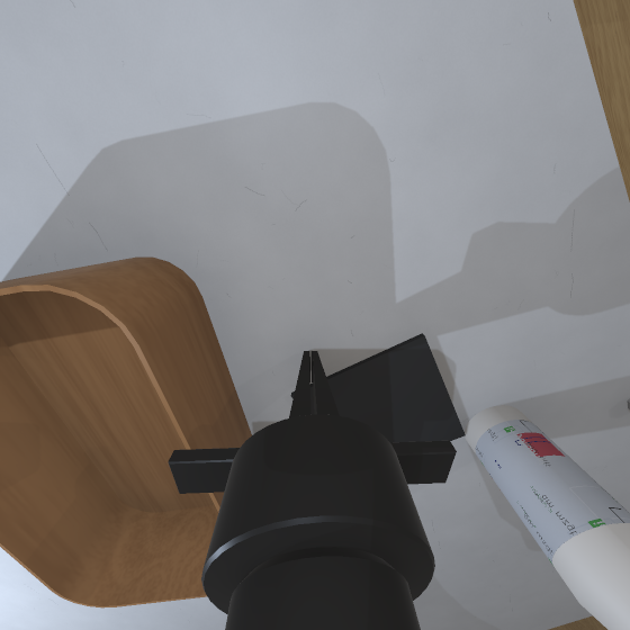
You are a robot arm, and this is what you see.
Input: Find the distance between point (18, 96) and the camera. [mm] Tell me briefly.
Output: Its depth is about 118 mm.
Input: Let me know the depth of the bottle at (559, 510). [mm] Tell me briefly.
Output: Looks like 133 mm.
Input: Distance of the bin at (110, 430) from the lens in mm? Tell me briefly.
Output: 193 mm or so.
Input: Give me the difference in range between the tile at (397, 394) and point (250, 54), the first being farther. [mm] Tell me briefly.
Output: Just about 71 mm.
